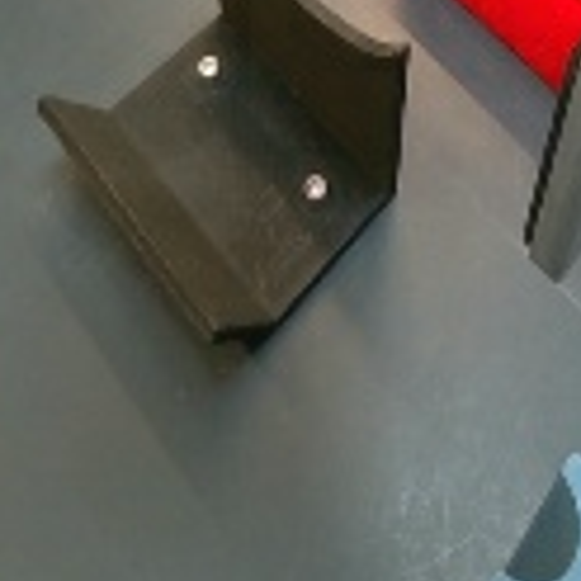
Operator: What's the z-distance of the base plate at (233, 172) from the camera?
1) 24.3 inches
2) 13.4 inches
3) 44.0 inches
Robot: 2
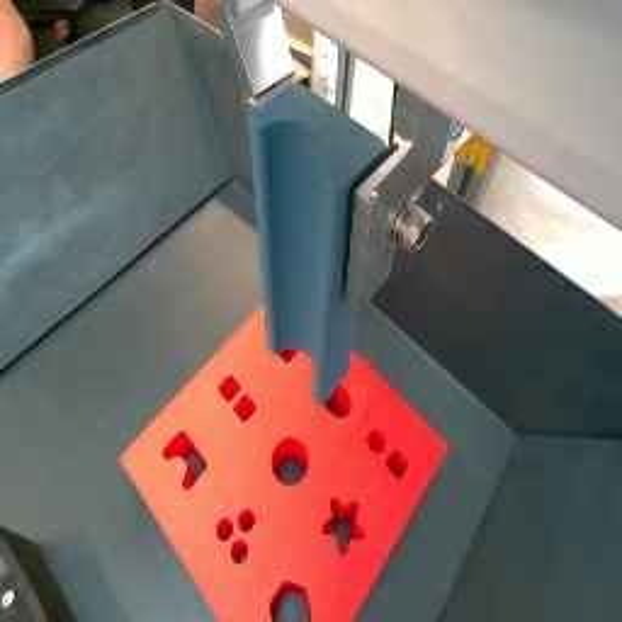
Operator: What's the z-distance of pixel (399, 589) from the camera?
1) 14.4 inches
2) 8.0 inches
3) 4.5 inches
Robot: 1
